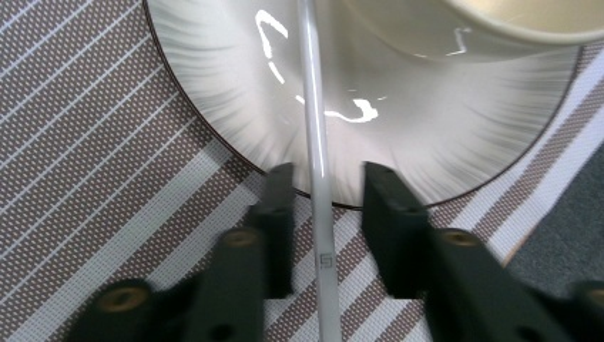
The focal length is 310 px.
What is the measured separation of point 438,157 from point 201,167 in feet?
0.349

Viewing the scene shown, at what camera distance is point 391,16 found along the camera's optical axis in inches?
3.82

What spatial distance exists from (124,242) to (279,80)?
9.7 centimetres

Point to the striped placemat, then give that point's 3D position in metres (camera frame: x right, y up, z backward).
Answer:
(91, 143), at (-0.088, 0.011, -0.129)

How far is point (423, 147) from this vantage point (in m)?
0.143

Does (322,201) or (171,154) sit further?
(171,154)

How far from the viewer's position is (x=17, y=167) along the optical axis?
0.409 feet

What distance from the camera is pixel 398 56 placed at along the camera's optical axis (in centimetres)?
14.4

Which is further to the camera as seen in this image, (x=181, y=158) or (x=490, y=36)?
(x=181, y=158)

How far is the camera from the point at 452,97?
14.8 centimetres

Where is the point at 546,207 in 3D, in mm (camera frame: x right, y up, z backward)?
(133, -20, -167)

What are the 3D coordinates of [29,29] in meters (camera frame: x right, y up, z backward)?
(-0.110, 0.057, -0.125)

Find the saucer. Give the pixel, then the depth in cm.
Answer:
[214,86], 12.0 cm

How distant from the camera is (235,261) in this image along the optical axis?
6.2 centimetres

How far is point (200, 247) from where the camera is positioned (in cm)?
13.7

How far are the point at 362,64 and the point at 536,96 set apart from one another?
7.9 centimetres

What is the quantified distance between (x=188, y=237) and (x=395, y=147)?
0.101 metres

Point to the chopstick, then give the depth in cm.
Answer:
[316,164], 9.4 cm

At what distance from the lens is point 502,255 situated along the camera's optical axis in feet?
0.535

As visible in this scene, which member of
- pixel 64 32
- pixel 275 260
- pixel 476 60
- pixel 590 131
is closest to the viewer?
pixel 275 260
